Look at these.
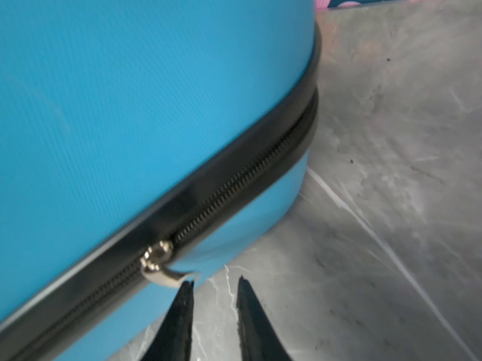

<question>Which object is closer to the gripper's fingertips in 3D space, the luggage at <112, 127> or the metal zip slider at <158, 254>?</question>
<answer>The metal zip slider</answer>
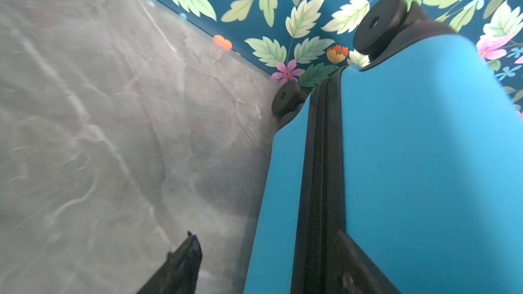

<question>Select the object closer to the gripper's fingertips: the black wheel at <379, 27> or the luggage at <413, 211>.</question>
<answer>The luggage</answer>
